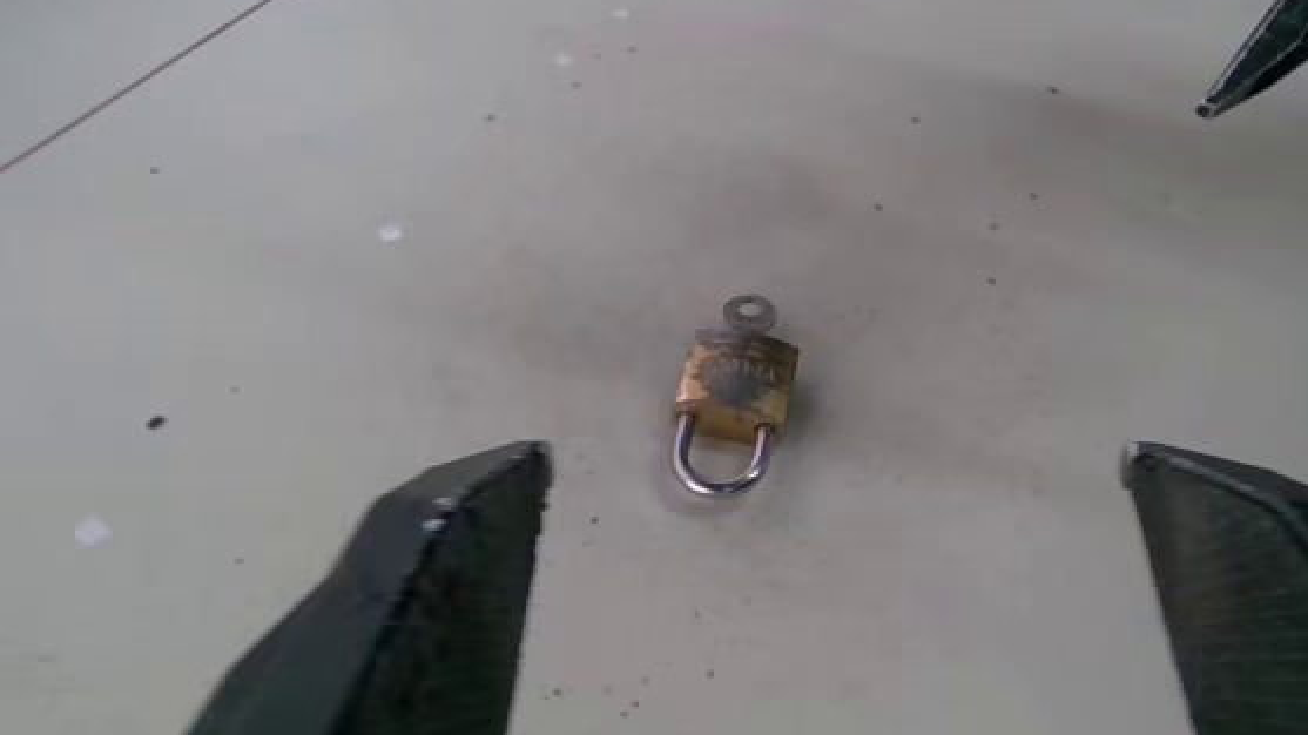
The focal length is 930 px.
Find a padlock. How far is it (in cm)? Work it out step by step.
Position in the image: (738, 369)
Opposite edges: (679, 384), (786, 408)
Size in pixels = √((786 - 679)² + (408 - 384)²) = 110 px
True size ≈ 2.3 cm
Depth = focal length · true size / size in pixels = 930 · 2.3 / 110 = 19.4 cm
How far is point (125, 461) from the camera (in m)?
0.178
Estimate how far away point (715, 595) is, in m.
0.170
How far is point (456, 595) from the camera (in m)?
0.073
